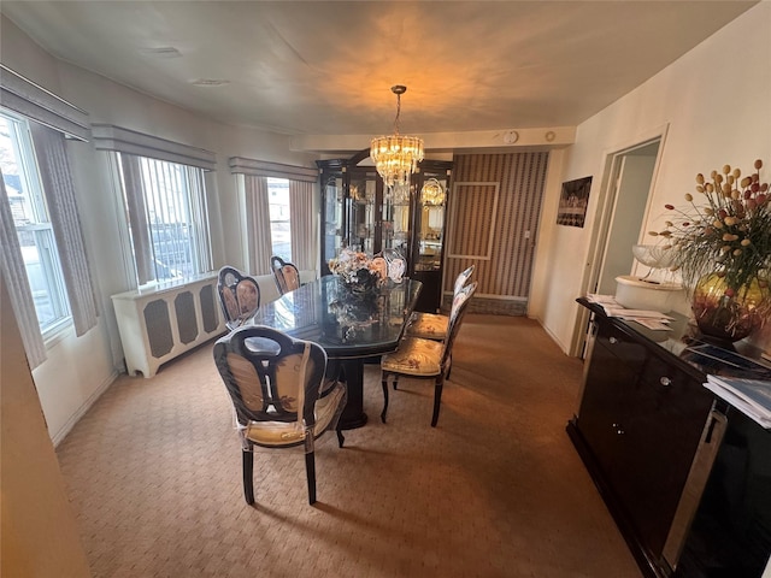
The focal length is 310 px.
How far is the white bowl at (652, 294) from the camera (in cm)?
168.4
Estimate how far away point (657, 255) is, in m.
1.66
